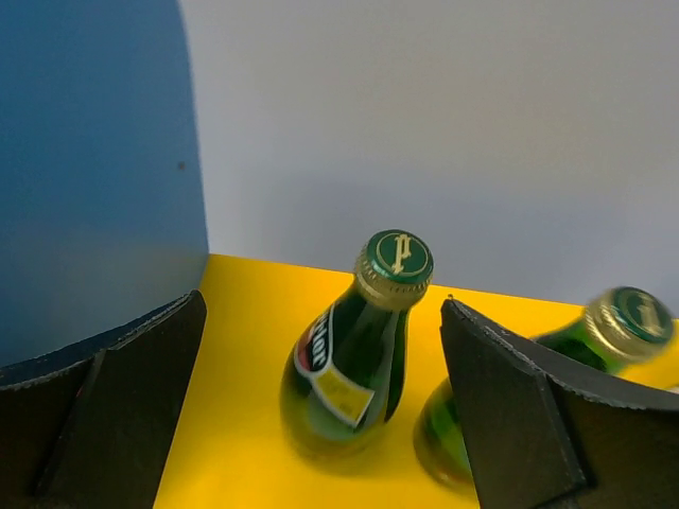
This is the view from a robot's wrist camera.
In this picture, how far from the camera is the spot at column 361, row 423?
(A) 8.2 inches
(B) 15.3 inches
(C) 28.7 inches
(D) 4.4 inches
A
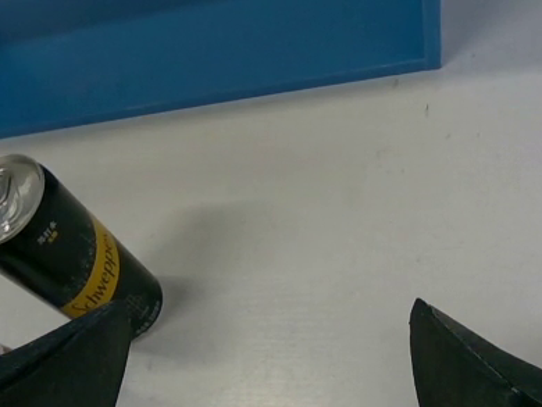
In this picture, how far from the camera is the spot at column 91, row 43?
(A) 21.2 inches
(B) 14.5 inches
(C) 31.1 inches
A
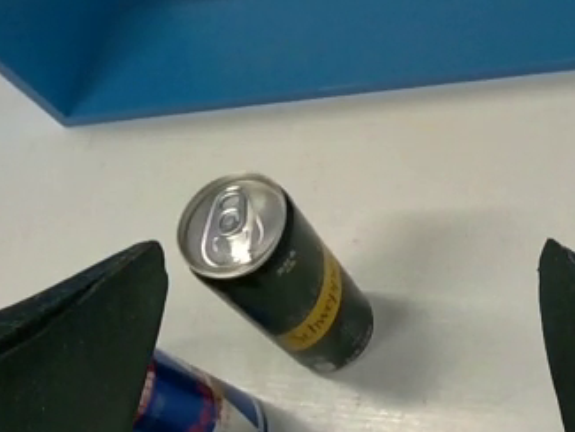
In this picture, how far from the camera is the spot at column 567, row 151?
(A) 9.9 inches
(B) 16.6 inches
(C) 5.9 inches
B
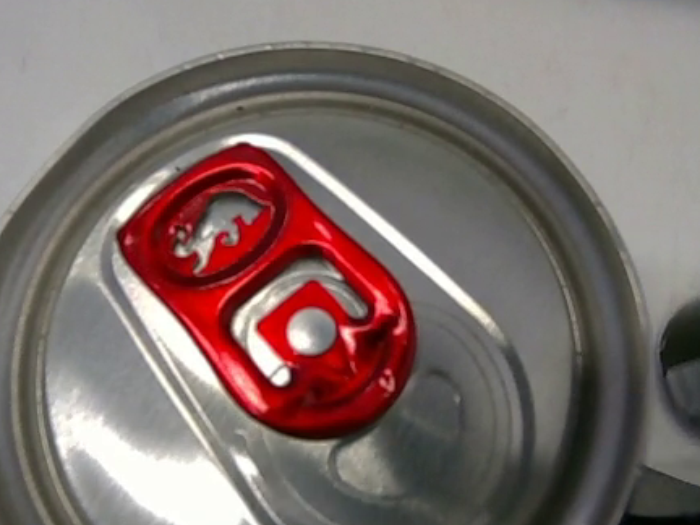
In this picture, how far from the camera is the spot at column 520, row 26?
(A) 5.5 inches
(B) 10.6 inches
B
